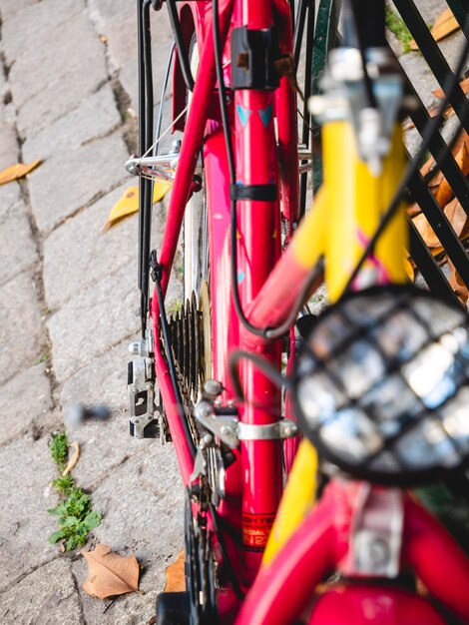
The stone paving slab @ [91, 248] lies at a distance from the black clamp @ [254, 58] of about 79.6 cm.
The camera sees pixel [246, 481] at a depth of 86.8 cm.
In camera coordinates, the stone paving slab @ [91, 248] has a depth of 160.9 cm.
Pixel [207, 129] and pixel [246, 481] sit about 28.9 cm from each other.
